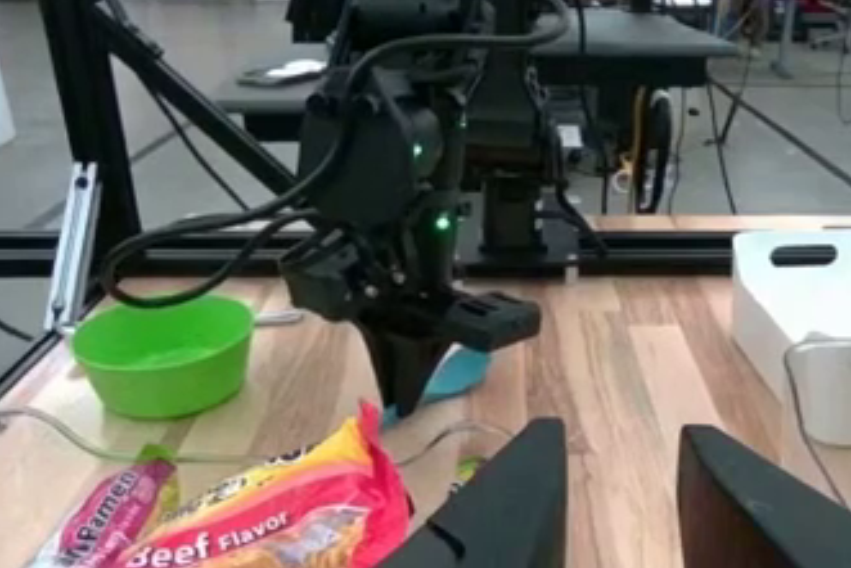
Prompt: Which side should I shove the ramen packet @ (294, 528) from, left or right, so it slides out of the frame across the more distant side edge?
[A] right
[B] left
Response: B

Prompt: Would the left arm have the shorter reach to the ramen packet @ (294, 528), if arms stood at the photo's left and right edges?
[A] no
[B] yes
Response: B

